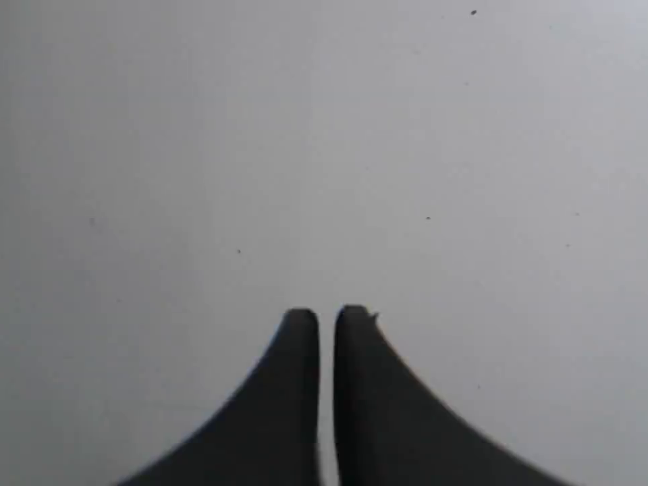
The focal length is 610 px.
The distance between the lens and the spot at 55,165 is 21.3 centimetres.
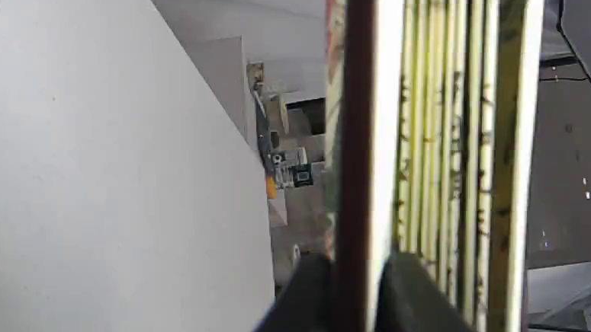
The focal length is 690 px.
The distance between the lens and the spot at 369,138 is 10.3 centimetres.
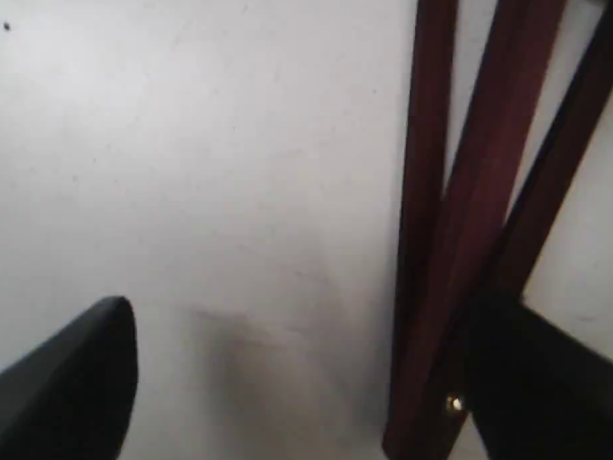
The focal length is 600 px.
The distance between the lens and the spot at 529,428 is 9.7 centimetres.
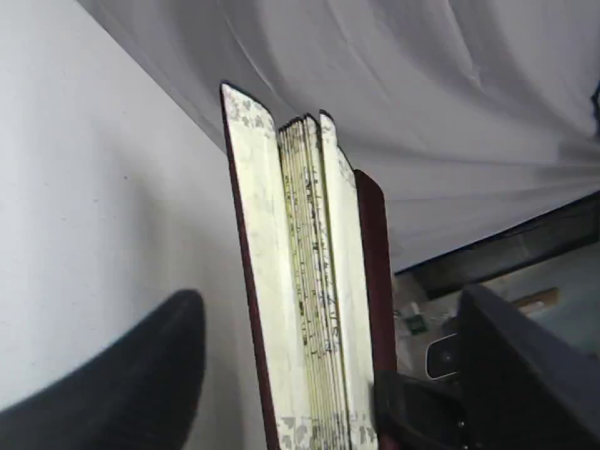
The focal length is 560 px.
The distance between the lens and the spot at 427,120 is 178.4 centimetres.
